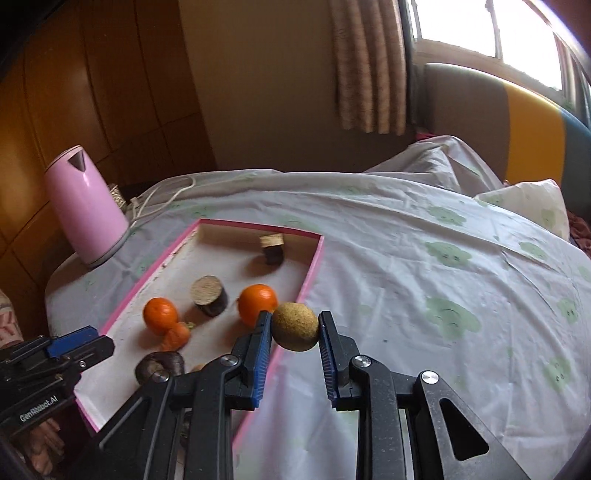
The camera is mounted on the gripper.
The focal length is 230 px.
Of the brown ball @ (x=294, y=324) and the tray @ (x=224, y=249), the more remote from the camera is the tray.
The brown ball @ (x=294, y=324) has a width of 2.3 cm.
